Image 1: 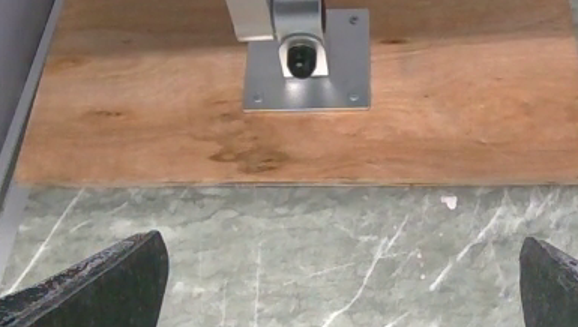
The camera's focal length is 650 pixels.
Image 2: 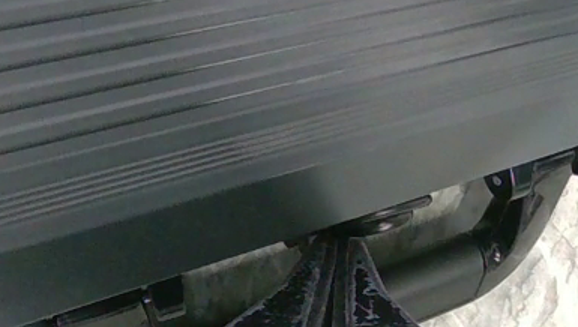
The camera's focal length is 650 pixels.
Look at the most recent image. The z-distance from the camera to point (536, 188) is 18 centimetres.
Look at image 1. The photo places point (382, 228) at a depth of 47 centimetres.
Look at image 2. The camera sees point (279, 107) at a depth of 9 centimetres.
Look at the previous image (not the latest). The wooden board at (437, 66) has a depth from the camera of 51 centimetres.
